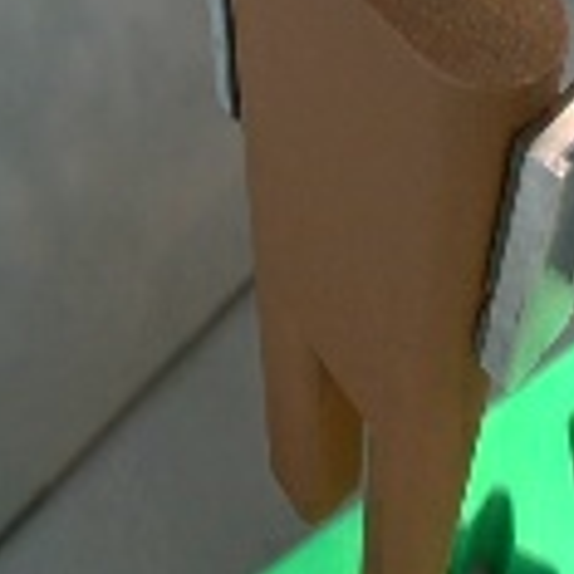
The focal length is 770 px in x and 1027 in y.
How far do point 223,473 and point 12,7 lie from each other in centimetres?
19.1

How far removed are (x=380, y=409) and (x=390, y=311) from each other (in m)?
0.03

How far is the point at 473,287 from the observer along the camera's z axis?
0.13 metres

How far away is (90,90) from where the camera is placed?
383mm

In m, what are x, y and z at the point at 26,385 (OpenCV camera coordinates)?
(-0.122, 0.035, 0.366)

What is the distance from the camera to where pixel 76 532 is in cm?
36.3

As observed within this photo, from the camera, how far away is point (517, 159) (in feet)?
0.36

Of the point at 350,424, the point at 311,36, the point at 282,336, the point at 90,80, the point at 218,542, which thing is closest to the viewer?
the point at 311,36

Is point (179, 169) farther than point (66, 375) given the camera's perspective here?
Yes

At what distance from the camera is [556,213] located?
106mm

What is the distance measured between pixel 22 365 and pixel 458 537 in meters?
0.21

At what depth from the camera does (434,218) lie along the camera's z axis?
0.392ft

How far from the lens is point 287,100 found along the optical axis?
0.14 meters

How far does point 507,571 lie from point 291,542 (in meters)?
0.10

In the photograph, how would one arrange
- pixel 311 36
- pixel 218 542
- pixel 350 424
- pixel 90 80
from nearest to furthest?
pixel 311 36 < pixel 350 424 < pixel 218 542 < pixel 90 80

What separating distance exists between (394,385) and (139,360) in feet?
0.85

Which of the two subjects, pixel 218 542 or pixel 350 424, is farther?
pixel 218 542

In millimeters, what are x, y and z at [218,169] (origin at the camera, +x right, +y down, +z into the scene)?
(-36, -46, 414)

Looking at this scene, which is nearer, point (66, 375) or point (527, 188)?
point (527, 188)

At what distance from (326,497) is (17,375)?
19.6 centimetres

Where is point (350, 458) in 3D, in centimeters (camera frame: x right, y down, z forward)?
(1.9, 3.8, 22.4)

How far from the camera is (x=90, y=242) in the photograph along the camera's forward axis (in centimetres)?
38.1

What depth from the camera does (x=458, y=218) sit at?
0.386ft
